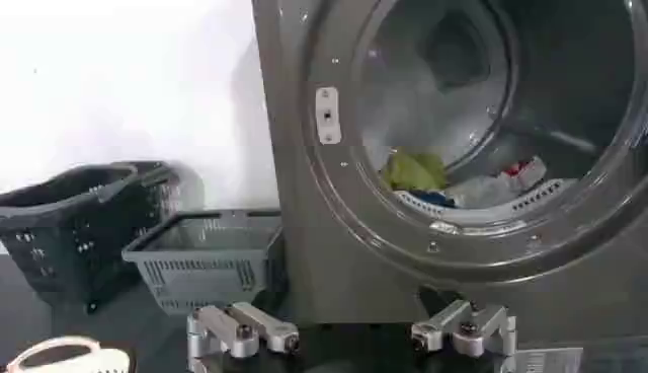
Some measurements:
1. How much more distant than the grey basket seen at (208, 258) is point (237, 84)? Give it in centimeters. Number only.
3.4
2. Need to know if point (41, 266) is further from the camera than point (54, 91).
no
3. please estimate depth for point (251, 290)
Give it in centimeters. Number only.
9.2
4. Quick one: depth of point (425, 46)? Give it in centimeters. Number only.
11.2
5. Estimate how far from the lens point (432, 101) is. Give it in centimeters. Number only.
11.7
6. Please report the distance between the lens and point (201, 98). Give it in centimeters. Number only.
12.5
